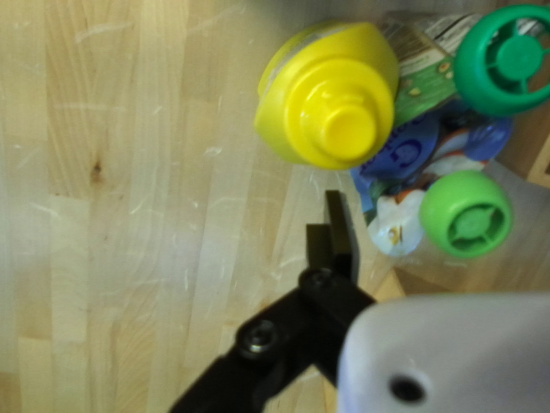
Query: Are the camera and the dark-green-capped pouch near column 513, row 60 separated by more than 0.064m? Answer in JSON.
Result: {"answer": true}
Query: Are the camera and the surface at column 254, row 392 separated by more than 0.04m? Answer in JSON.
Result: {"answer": true}
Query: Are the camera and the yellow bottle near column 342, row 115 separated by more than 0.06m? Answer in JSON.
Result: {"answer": true}
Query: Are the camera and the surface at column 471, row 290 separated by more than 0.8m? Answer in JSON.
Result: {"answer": false}
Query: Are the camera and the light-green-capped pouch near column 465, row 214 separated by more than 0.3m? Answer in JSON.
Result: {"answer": false}
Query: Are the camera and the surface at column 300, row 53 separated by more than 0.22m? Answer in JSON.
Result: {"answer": false}
